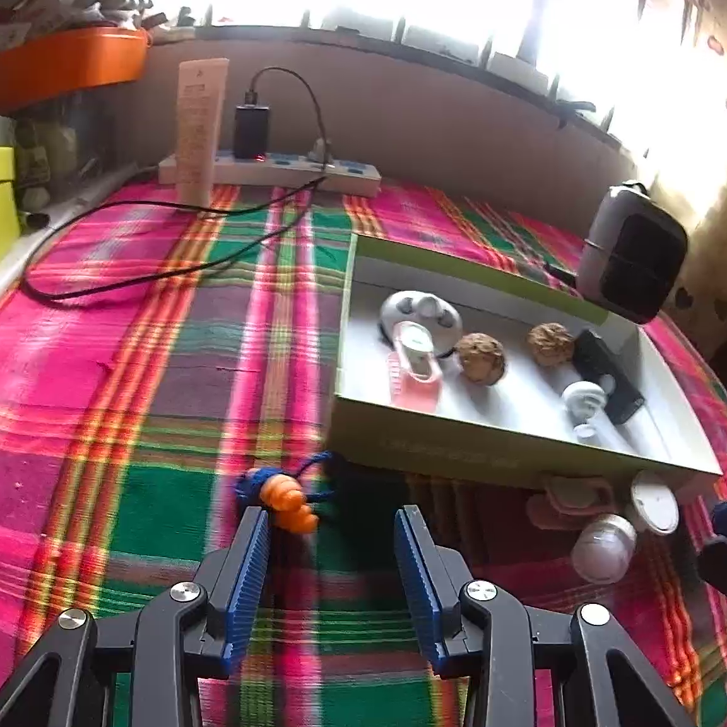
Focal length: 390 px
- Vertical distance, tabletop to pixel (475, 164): 0.048 m
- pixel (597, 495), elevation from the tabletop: 0.023 m
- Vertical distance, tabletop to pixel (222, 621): 0.045 m
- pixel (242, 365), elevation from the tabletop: 0.000 m
